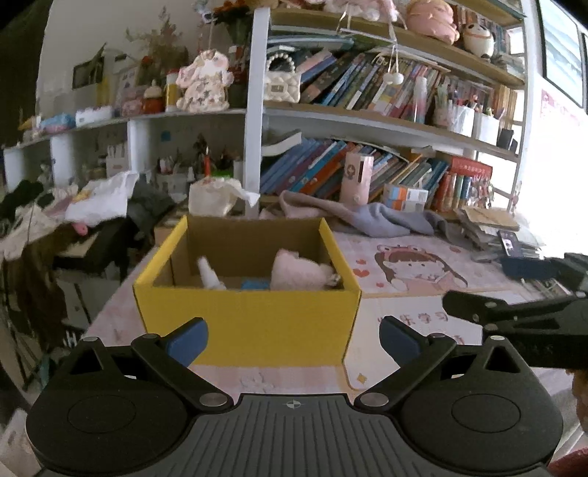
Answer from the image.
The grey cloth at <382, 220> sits 70.9 centimeters from the camera.
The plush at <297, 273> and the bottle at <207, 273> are 12.4 centimeters apart.
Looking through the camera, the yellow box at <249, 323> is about 27.8 centimeters away.
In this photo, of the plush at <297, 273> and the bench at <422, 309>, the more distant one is the bench.
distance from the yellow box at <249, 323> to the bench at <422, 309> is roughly 32.3 centimeters
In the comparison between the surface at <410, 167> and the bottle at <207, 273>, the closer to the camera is the bottle at <207, 273>.
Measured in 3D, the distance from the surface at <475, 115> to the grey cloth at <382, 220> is 50.0 centimeters.
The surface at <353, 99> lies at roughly 72.5 centimeters from the camera.
